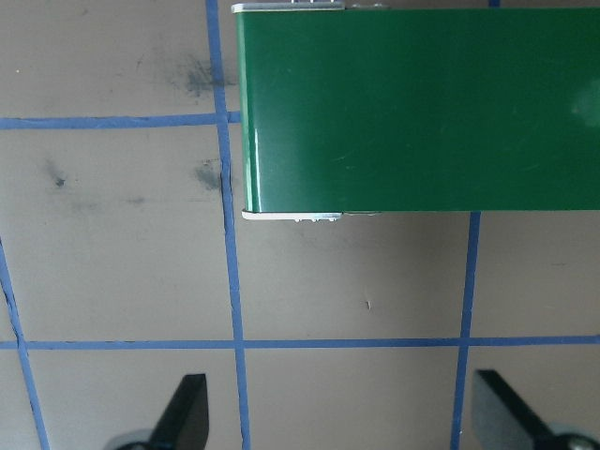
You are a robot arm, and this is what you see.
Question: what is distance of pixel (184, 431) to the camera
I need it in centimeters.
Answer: Along the camera's viewing axis, pixel (184, 431) is 11.7 centimeters out.

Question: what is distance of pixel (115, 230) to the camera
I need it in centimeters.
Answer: Along the camera's viewing axis, pixel (115, 230) is 43.6 centimeters out.

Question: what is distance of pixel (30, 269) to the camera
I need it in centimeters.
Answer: Along the camera's viewing axis, pixel (30, 269) is 45.1 centimeters out.

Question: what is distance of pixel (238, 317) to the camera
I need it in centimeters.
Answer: Along the camera's viewing axis, pixel (238, 317) is 46.0 centimeters out.

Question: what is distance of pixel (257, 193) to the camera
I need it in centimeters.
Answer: Along the camera's viewing axis, pixel (257, 193) is 34.7 centimeters out.

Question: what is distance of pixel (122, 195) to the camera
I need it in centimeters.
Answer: Along the camera's viewing axis, pixel (122, 195) is 42.7 centimeters out.

